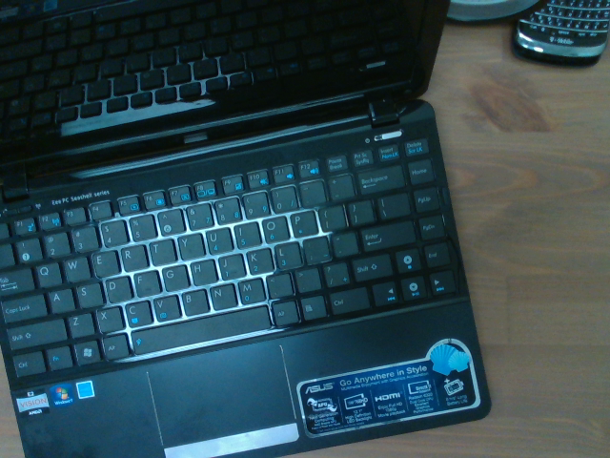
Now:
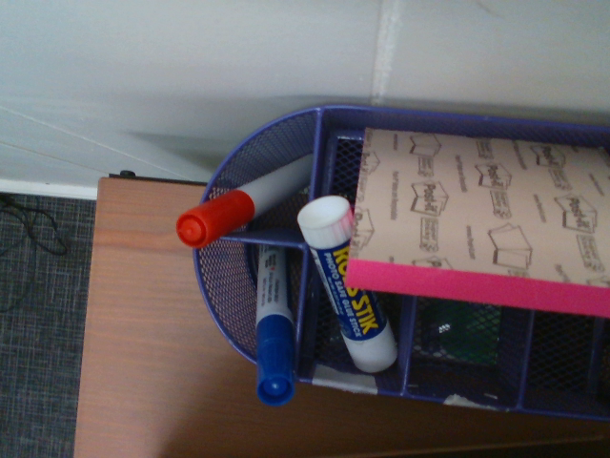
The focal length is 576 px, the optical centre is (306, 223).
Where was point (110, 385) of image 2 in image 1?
out of view
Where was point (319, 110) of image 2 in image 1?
out of view
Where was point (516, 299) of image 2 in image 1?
out of view
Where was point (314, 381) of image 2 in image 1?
out of view
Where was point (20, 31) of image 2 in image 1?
out of view
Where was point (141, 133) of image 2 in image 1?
out of view
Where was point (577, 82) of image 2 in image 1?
out of view
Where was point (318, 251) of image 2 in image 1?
out of view
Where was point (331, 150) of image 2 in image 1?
out of view
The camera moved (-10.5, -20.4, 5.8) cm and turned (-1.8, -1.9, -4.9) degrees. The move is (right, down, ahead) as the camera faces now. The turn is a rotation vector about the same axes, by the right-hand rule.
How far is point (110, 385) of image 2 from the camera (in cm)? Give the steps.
In image 1: out of view, so can't triangulate
Depth by eye ≈ 31.1 cm
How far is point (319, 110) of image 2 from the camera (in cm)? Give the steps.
In image 1: out of view, so can't triangulate
Depth by eye ≈ 20.5 cm
